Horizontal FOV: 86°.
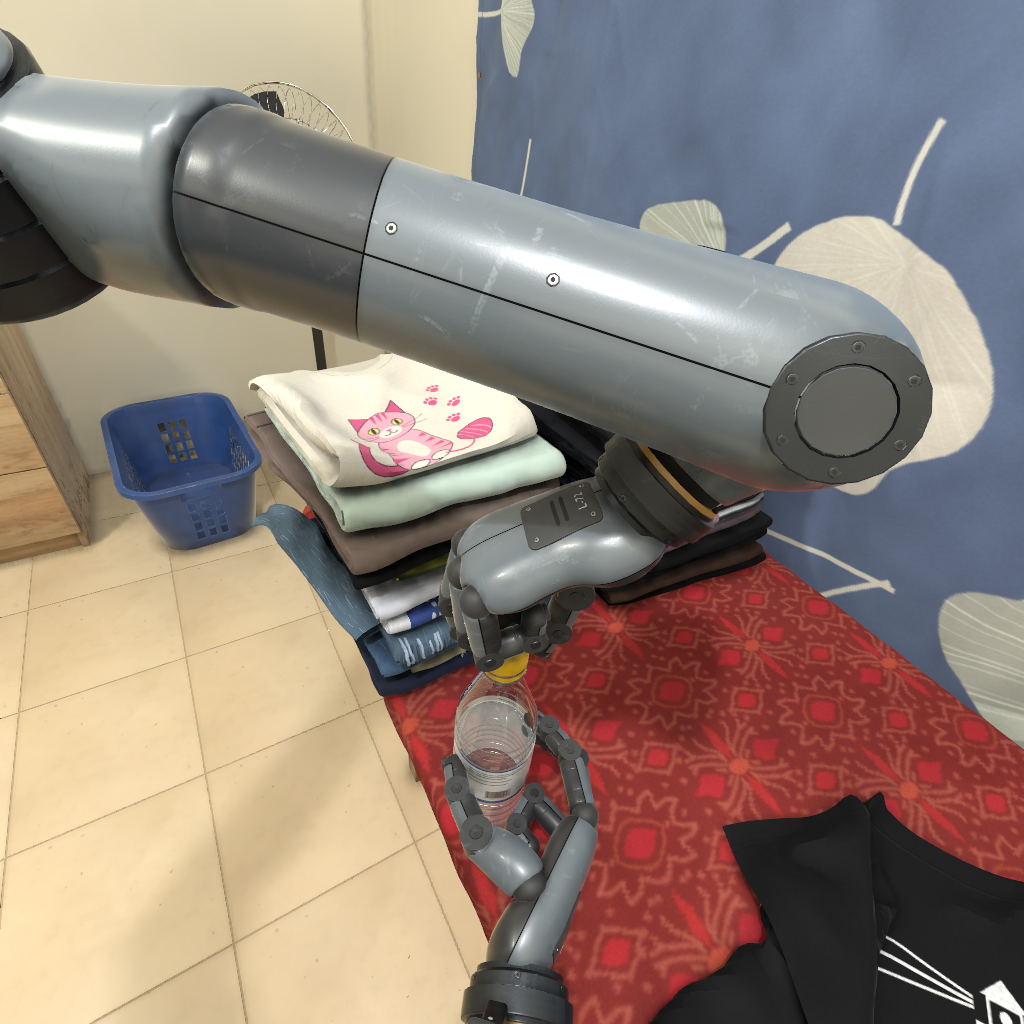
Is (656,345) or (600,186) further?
(600,186)

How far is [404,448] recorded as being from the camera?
0.522 metres

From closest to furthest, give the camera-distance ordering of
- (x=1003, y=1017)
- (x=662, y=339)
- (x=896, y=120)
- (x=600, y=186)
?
(x=662, y=339) < (x=1003, y=1017) < (x=896, y=120) < (x=600, y=186)

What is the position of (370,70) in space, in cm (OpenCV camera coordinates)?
(-44.2, -138.0, 171.5)

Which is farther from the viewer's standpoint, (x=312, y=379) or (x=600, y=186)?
(x=600, y=186)

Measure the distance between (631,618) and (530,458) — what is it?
0.860ft

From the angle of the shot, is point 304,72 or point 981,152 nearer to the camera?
point 981,152

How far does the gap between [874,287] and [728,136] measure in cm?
30.1

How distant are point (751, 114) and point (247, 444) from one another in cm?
160.4

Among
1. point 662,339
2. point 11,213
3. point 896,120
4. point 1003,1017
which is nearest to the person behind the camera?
point 662,339

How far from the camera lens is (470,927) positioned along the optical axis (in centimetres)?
103.6

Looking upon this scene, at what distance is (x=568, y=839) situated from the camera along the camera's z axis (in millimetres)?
365

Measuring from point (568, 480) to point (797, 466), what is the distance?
1.620 feet

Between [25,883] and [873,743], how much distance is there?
143.8cm

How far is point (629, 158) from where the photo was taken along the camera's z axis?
905 mm

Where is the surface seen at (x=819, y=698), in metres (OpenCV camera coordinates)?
(0.343, 0.208, 0.612)

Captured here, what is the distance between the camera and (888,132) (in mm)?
597

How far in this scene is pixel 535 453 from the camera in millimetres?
555

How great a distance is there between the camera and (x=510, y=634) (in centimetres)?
30.8

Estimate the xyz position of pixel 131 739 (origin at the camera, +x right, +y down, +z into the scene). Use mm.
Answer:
(-869, 520, 1254)

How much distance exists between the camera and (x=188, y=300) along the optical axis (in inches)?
8.80

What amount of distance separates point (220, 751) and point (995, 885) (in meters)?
1.350

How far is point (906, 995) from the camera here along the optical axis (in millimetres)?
408
